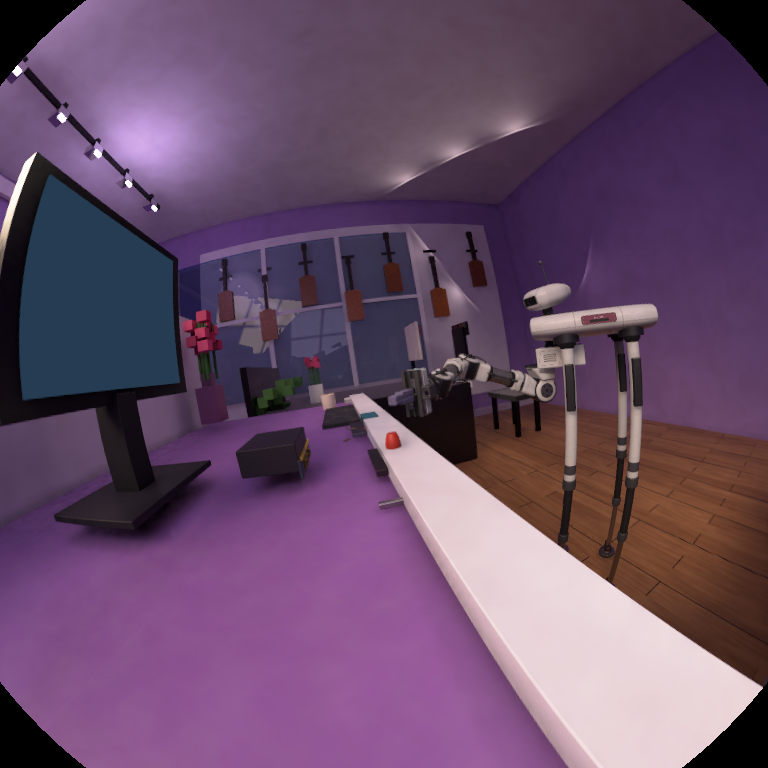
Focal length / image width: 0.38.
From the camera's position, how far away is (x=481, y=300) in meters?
4.978

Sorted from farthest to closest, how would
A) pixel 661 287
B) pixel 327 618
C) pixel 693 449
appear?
pixel 661 287
pixel 693 449
pixel 327 618

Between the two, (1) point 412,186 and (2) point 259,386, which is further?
(1) point 412,186

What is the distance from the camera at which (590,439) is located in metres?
2.751

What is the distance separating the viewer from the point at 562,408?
4.365m

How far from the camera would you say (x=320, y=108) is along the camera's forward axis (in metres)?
2.215

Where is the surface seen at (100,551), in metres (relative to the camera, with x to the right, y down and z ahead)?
(-0.484, 0.286, 0.270)

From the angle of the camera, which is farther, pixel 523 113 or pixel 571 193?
pixel 571 193

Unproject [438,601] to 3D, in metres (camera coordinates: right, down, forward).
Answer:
(0.052, 0.209, 0.224)

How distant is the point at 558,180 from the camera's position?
10.820 feet

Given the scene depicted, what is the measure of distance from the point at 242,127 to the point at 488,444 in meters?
4.907

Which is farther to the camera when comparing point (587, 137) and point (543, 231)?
point (543, 231)

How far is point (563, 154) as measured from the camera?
9.673 feet

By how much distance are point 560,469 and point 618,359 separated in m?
1.677

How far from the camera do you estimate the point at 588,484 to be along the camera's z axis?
1869mm

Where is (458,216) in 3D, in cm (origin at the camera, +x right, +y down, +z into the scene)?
(145.1, -326.2, 494.2)

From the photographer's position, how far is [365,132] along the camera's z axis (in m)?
2.784

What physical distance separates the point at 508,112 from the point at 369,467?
14.280 feet

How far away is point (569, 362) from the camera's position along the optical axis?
2.960ft

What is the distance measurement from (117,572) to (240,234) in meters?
5.450

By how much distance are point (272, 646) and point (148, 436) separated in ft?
4.517

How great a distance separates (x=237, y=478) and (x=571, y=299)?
194.49 inches

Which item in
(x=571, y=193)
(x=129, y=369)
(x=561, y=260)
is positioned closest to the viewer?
(x=129, y=369)
